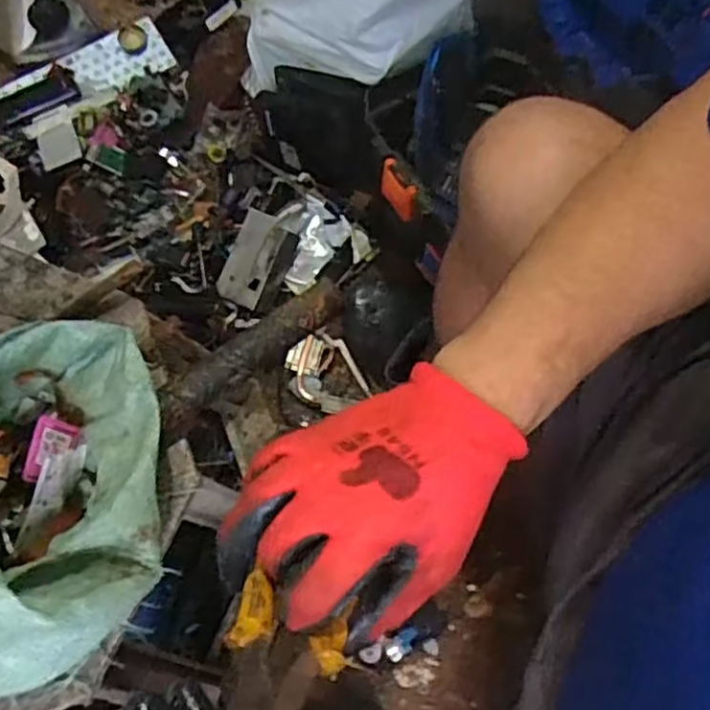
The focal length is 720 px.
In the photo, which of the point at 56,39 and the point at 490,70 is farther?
the point at 56,39

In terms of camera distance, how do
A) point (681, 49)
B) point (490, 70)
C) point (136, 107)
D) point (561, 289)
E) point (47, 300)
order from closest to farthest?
point (561, 289), point (47, 300), point (681, 49), point (490, 70), point (136, 107)

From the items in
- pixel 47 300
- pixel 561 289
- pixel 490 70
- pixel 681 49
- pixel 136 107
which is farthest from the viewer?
pixel 136 107

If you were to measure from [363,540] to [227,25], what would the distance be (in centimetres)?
99.3

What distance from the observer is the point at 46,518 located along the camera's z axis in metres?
0.487

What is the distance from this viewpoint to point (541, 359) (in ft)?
1.179

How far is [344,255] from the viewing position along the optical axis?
95.9cm

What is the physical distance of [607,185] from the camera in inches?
15.32

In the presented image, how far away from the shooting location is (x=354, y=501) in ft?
1.036

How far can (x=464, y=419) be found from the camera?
0.358 meters

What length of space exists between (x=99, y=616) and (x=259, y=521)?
14.7 centimetres

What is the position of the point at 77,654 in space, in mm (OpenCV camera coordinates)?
(-166, 179, 429)

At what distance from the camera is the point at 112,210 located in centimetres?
102.7

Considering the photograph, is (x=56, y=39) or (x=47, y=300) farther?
(x=56, y=39)

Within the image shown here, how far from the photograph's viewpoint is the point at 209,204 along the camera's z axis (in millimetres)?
1020

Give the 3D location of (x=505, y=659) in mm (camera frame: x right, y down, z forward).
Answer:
(174, 352, 836)

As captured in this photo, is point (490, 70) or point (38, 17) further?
point (38, 17)

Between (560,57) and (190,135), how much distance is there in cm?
52.8

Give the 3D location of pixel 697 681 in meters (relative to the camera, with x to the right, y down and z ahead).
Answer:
(0.173, 0.165, 0.367)

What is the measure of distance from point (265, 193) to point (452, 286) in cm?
45.9

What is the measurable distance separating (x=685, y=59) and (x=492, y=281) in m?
0.543

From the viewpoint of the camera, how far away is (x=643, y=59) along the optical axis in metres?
0.866

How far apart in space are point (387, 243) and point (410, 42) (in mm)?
252
